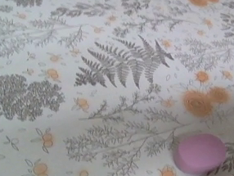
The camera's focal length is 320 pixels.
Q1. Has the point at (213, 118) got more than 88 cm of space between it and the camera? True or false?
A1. false

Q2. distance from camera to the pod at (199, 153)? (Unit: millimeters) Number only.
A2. 348

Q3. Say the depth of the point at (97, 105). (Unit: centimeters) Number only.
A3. 40.1

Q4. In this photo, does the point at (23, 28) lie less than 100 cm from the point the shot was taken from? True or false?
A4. true

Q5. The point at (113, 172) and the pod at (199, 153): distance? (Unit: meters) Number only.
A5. 0.096

